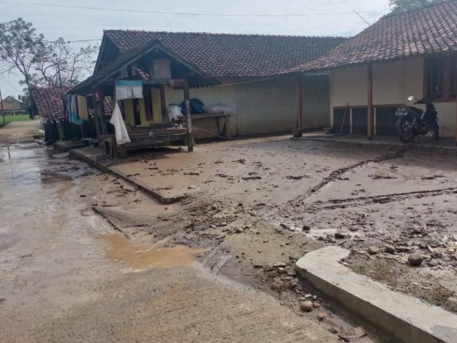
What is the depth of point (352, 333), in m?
3.285
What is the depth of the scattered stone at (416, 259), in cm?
417.6
